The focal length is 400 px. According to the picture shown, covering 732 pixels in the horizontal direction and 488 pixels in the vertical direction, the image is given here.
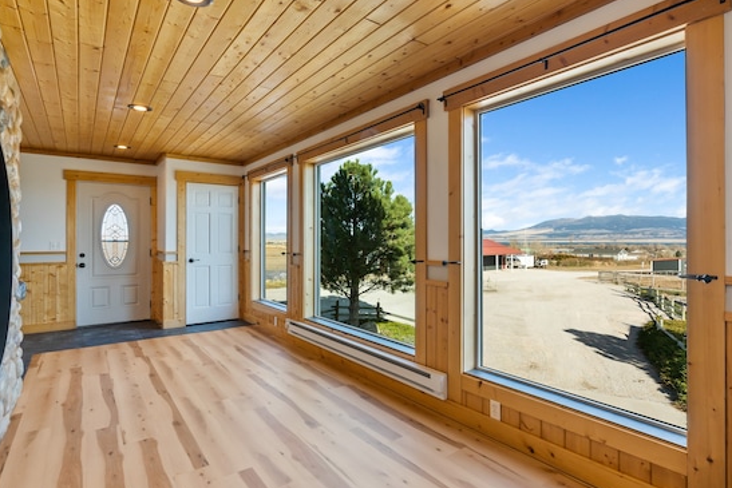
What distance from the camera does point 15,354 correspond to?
2.71 metres

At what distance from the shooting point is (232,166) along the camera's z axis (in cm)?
581

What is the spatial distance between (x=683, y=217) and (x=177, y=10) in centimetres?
265

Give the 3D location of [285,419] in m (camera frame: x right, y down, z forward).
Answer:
(-0.54, 1.17, 2.64)

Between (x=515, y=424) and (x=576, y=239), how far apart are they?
44.1 inches

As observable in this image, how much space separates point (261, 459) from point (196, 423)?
0.67m

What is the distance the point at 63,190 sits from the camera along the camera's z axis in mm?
5179

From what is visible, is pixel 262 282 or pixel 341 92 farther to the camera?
pixel 262 282

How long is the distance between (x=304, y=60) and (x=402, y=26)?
730 millimetres

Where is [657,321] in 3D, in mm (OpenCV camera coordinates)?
(1428, 381, 1974)

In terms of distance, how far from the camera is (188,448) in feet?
7.37

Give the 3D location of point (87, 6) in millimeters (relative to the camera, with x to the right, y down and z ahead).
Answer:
(-1404, -1199, 1992)

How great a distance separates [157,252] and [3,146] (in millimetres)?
3489

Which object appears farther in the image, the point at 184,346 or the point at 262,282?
the point at 262,282

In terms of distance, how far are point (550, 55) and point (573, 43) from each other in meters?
0.12

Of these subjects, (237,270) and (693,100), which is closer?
(693,100)

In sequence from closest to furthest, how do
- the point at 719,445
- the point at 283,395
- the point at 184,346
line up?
the point at 719,445, the point at 283,395, the point at 184,346

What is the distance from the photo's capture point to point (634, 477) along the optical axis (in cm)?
184

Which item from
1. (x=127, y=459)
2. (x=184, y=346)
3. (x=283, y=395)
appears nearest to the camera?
(x=127, y=459)

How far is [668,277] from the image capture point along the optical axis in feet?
6.38

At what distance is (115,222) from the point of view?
559 centimetres

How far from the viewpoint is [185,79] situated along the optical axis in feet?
9.52

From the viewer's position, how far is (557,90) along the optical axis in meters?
2.33
